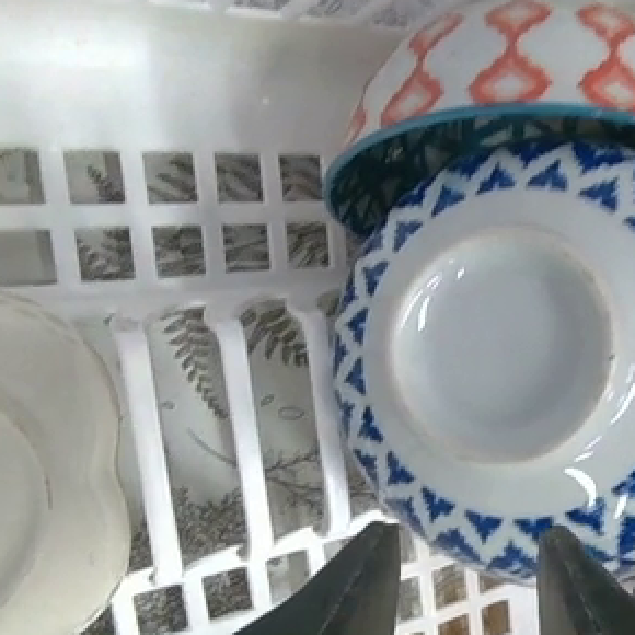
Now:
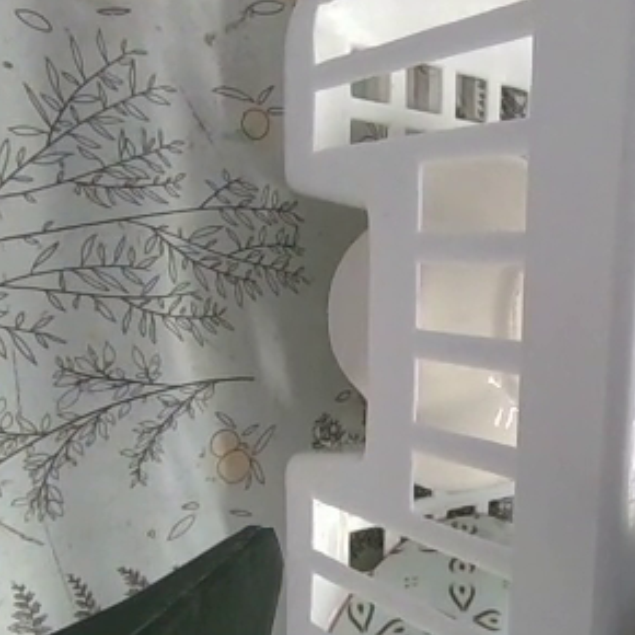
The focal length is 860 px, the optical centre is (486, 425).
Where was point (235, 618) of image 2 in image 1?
on the gripper
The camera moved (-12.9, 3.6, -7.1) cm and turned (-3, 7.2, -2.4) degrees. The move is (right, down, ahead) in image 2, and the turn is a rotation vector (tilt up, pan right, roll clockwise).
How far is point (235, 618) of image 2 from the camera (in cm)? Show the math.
In image 1: it moves with the camera, so can't triangulate
Estimated depth ≈ 12.2 cm
